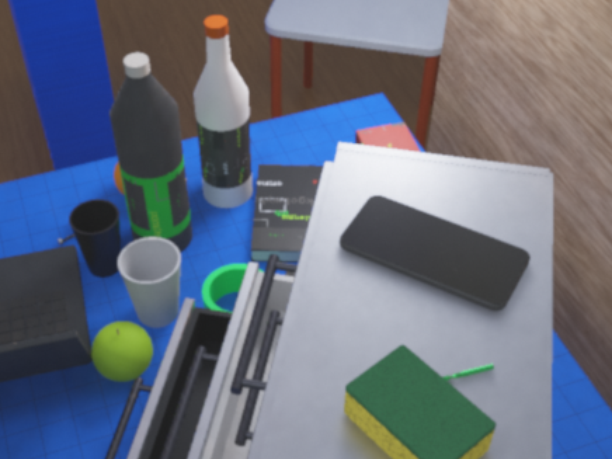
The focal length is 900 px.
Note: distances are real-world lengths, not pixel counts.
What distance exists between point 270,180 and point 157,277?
25.8cm

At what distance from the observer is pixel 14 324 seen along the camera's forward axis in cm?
117.9

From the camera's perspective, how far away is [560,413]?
3.649ft

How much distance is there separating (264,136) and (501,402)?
0.853 metres

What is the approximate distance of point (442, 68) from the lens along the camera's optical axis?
61.87 inches

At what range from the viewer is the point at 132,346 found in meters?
1.094

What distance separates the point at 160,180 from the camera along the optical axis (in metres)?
1.180

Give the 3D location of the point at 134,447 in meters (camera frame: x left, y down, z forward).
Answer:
(0.190, 0.240, 0.974)

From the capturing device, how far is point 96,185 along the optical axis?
139.0 centimetres

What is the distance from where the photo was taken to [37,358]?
3.391 feet

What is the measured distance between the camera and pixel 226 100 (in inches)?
48.10

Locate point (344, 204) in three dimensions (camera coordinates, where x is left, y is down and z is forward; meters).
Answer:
(-0.037, -0.024, 0.858)

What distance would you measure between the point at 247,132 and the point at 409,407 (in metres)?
0.702

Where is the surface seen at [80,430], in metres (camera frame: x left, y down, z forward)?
(0.277, 0.247, 1.083)

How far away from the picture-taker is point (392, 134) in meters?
1.191

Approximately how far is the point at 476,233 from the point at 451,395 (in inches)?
7.93
